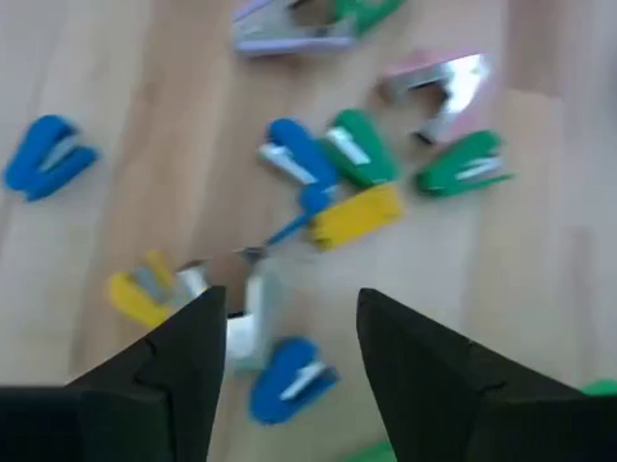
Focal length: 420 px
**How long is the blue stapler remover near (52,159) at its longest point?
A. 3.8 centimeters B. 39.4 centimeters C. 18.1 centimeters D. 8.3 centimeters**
A.

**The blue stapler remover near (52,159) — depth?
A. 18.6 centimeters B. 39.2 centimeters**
A.

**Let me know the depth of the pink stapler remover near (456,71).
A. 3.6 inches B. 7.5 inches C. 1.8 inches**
B.

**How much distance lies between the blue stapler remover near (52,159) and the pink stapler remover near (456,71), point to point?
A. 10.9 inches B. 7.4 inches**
B.

